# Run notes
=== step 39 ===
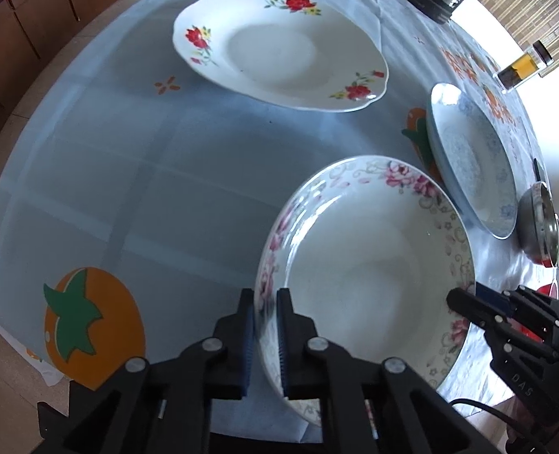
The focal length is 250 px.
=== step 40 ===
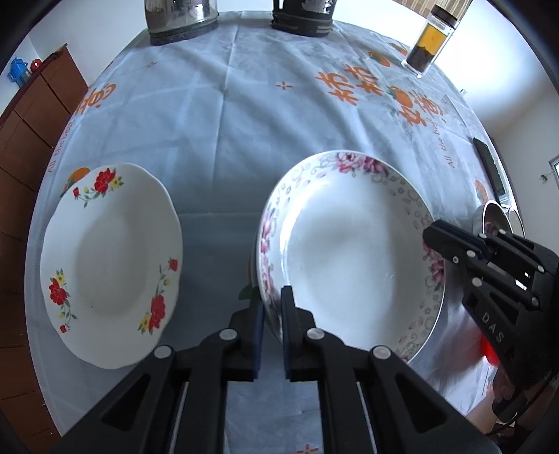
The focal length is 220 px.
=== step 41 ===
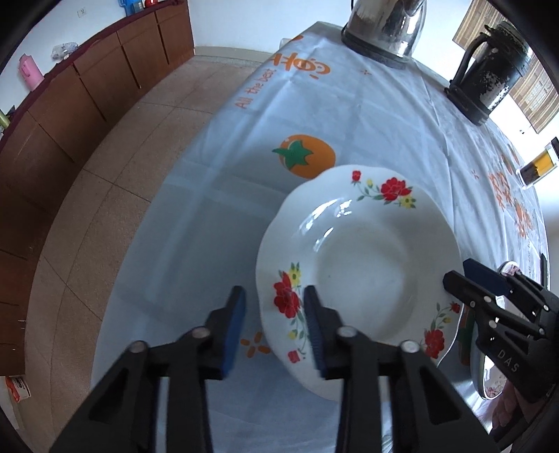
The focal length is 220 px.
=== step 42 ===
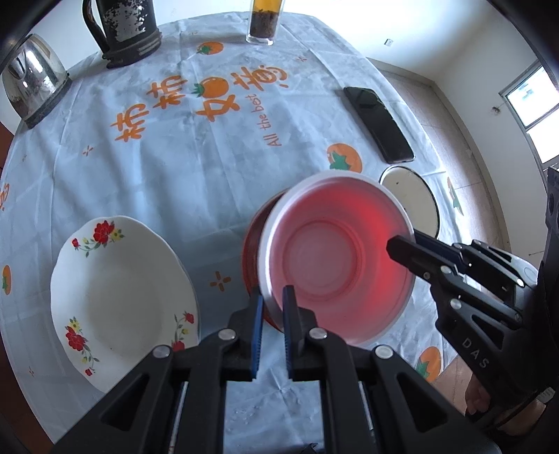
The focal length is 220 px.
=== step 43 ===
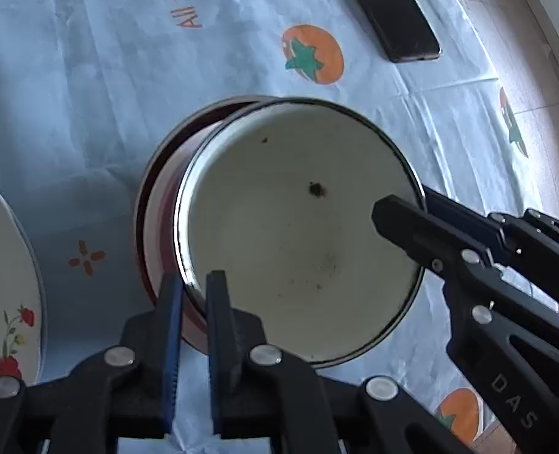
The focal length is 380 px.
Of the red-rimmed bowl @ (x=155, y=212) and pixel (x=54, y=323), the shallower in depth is the red-rimmed bowl @ (x=155, y=212).
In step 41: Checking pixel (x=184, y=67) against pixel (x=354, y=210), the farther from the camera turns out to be pixel (x=184, y=67).
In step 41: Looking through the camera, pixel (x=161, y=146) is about 113 centimetres away.
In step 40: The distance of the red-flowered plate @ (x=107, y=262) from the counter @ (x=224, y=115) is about 19 centimetres.
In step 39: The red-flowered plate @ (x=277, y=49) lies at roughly 18 centimetres from the camera.
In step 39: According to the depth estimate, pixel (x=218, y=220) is 14 centimetres from the camera.
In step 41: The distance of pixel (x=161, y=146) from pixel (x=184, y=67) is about 110 centimetres.
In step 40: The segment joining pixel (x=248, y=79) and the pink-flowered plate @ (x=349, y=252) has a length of 25 centimetres.
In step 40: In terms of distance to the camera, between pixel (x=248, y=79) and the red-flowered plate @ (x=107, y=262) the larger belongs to pixel (x=248, y=79).
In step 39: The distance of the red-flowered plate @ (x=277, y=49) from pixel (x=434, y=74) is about 24 centimetres.
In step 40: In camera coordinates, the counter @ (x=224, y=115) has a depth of 21 centimetres.
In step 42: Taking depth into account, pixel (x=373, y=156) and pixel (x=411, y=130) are 15 centimetres apart.
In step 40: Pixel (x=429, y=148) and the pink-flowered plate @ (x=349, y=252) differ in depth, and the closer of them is the pink-flowered plate @ (x=349, y=252).
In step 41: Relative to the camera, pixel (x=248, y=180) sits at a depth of 17 centimetres.
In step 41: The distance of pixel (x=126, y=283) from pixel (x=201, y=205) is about 9 centimetres.
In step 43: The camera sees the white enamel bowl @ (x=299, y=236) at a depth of 18 centimetres.
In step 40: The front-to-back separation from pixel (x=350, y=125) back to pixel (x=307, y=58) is 4 centimetres.
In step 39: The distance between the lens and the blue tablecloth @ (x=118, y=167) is 13 centimetres.
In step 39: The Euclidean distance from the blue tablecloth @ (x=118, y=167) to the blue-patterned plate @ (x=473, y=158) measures 35 centimetres.
